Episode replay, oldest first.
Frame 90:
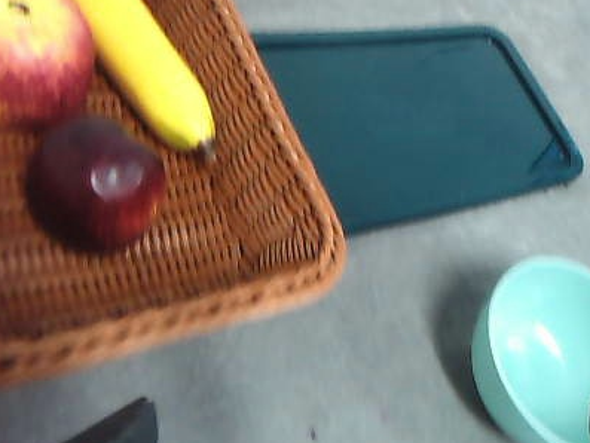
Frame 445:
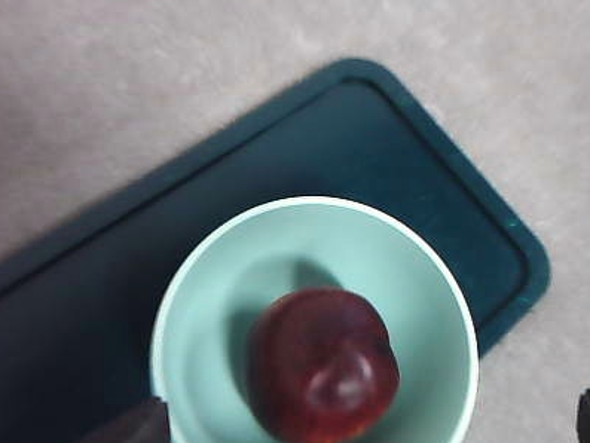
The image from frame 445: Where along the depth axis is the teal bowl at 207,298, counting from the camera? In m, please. Estimated at 0.278 meters.
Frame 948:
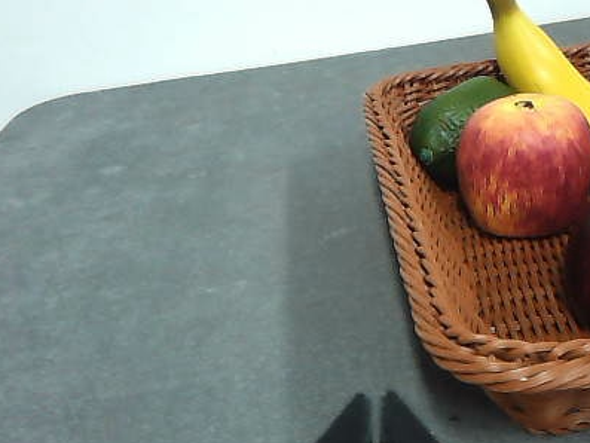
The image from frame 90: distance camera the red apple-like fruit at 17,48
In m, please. Depth: 0.331 meters.
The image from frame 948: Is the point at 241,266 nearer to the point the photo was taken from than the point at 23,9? yes
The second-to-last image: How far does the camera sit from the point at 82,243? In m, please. Its depth is about 0.308 meters.
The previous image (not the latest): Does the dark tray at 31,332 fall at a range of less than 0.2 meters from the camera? no
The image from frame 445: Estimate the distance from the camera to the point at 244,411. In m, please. It's 0.289 meters away.
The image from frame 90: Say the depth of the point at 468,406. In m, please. Its depth is about 0.394 meters.
